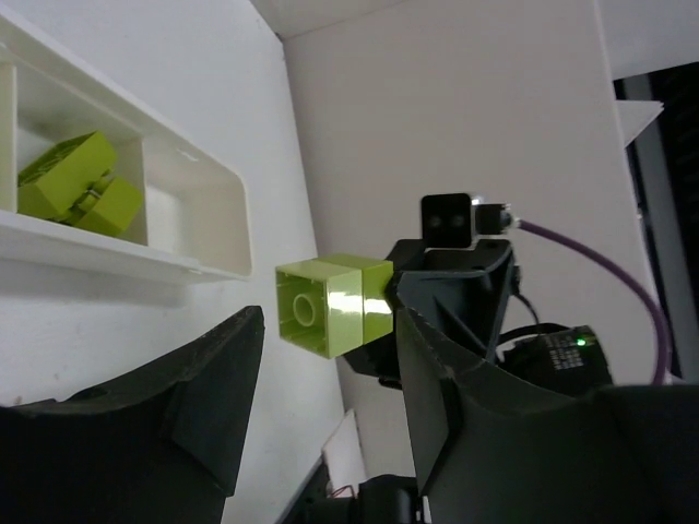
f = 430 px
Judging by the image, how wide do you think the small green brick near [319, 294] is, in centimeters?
3.5 cm

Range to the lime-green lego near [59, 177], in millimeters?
220 mm

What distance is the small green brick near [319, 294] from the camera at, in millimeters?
166 mm

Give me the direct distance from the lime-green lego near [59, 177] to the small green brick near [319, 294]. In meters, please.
0.160 m

